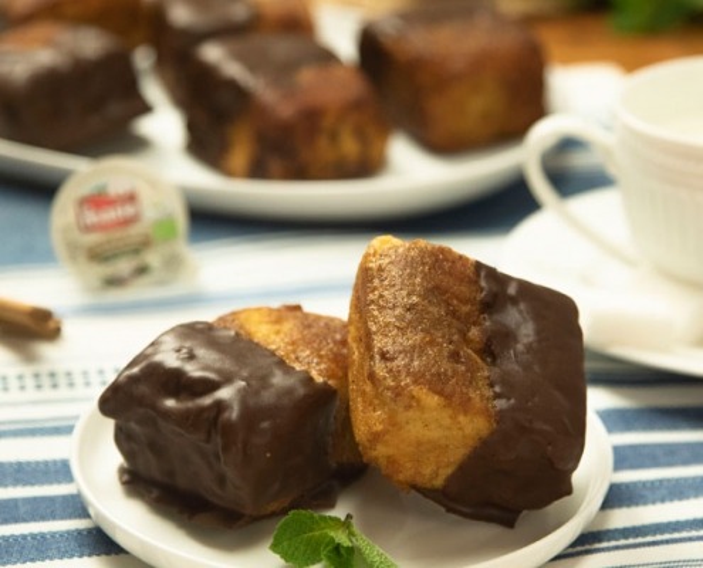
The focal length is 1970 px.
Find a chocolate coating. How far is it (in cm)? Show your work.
Location: (523, 403)
Endpoints: (509, 523), (540, 287)
Apparent size = sqrt((540 - 509)**2 + (523 - 287)**2) = 238 px
Actual size ~ 6.0 cm
Depth = focal length * actual size / apparent size = 1970 * 6.0 / 238 = 49.7 cm
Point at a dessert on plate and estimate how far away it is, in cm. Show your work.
Location: (465, 381)
Endpoints: (377, 239), (544, 506)
Apparent size = sqrt((544 - 377)**2 + (506 - 239)**2) = 315 px
Actual size ~ 7.9 cm
Depth = focal length * actual size / apparent size = 1970 * 7.9 / 315 = 49.4 cm
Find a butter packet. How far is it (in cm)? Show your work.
Location: (121, 226)
Endpoints: (56, 196), (191, 259)
Apparent size = sqrt((191 - 56)**2 + (259 - 196)**2) = 149 px
Actual size ~ 5.0 cm
Depth = focal length * actual size / apparent size = 1970 * 5.0 / 149 = 66.1 cm
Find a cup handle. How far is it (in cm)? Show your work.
Location: (547, 188)
Endpoints: (547, 117), (622, 261)
Apparent size = sqrt((622 - 547)**2 + (261 - 117)**2) = 162 px
Actual size ~ 5.4 cm
Depth = focal length * actual size / apparent size = 1970 * 5.4 / 162 = 65.7 cm
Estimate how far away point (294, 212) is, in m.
0.729
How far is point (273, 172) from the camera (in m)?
0.749
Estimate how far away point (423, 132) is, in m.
0.790
